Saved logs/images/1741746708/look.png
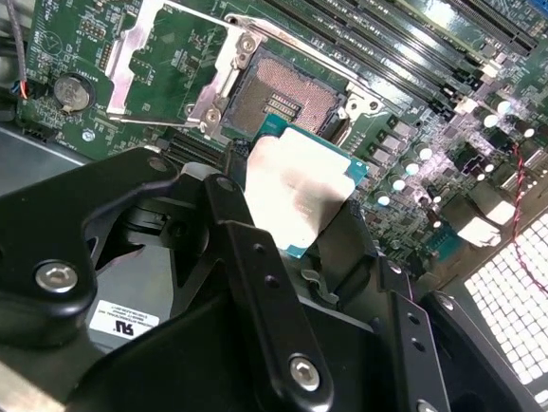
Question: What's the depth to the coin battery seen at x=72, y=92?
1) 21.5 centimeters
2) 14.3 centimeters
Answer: 1

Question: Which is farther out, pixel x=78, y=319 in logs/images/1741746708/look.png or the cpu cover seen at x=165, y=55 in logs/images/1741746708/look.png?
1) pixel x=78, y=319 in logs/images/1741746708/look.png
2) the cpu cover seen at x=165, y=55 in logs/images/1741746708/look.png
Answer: 2

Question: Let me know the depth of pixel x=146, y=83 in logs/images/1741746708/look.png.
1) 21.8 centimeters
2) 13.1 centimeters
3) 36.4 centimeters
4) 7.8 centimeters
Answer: 1

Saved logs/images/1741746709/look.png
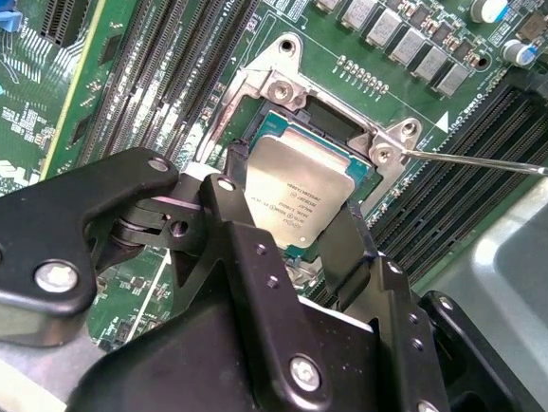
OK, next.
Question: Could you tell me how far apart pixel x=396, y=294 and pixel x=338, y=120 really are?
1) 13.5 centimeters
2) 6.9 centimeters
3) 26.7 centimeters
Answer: 2

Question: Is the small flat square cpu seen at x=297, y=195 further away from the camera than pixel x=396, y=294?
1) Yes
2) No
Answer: 1

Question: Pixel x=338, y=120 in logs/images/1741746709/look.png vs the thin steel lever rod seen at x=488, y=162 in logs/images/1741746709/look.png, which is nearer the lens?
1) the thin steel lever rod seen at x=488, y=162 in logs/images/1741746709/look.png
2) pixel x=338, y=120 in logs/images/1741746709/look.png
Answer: 1

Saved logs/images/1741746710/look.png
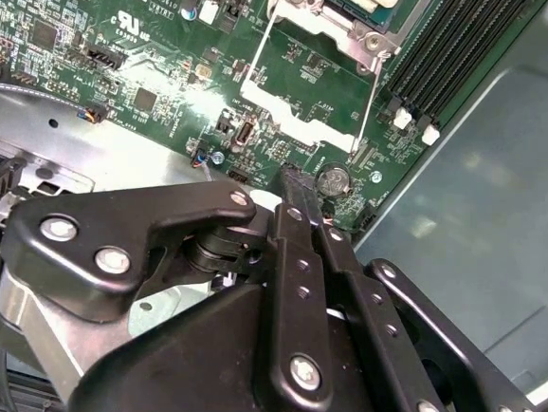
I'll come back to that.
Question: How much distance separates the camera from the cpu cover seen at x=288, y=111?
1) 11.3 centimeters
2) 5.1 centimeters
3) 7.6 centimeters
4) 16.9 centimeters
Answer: 4

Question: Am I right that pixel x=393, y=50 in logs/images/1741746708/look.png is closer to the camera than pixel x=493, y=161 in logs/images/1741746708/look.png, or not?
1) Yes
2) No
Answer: 1

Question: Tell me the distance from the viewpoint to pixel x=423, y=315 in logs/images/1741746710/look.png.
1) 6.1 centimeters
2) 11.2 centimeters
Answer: 2

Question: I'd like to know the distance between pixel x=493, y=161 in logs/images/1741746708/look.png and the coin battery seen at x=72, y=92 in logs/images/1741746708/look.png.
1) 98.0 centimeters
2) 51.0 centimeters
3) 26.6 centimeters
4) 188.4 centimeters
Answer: 3

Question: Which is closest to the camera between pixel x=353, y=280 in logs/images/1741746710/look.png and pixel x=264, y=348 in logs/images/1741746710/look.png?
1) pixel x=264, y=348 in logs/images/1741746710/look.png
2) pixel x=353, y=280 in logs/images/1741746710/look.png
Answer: 1

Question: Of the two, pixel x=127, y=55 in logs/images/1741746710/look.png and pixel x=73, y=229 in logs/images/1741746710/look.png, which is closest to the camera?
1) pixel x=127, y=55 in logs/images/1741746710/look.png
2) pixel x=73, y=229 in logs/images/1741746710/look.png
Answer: 2

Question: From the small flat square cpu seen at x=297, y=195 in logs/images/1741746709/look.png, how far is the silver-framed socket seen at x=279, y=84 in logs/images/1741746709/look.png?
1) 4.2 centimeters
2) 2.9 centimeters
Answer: 1

